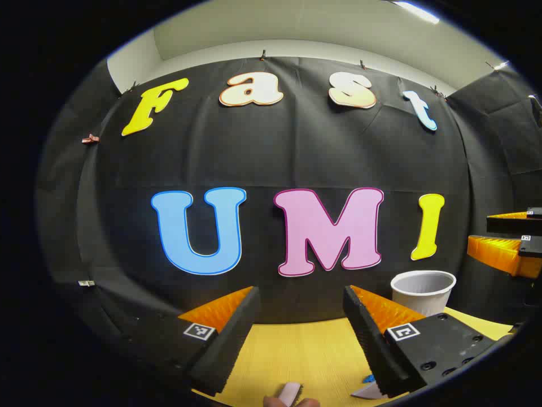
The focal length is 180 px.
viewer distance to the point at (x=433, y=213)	0.452 m
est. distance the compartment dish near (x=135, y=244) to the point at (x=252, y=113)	Compartment dish not found
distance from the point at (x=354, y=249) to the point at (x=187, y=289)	0.562 m
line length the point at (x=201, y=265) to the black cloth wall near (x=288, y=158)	0.431 m
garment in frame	No
